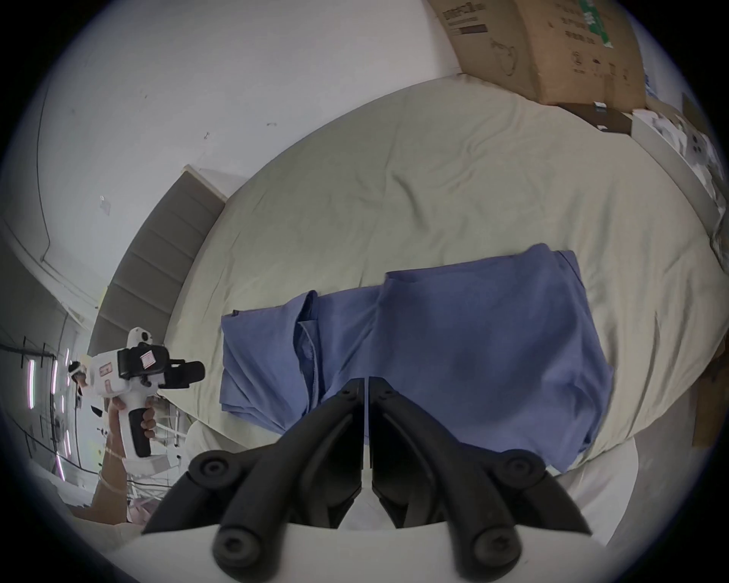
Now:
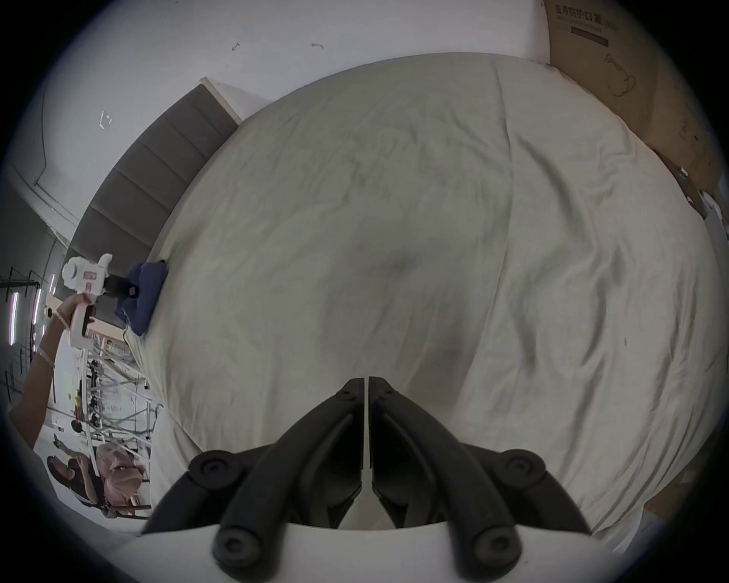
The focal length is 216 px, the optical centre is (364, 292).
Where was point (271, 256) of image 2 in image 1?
[252, 299]
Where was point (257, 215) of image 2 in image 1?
[244, 276]
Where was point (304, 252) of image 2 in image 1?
[269, 292]
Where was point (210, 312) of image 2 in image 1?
[220, 343]
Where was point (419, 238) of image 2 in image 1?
[322, 268]
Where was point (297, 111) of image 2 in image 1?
[266, 190]
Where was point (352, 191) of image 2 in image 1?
[292, 249]
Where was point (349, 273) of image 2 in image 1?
[289, 297]
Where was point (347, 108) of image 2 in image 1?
[296, 185]
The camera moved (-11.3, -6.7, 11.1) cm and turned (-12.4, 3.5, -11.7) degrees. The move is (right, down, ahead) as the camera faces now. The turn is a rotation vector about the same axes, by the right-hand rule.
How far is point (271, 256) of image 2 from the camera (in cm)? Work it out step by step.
In image 1: (252, 299)
Lens distortion: too large to triangulate
Depth by eye: about 23.7 cm
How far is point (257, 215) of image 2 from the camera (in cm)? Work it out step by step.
In image 1: (244, 276)
Lens distortion: too large to triangulate
Depth by eye: about 28.5 cm
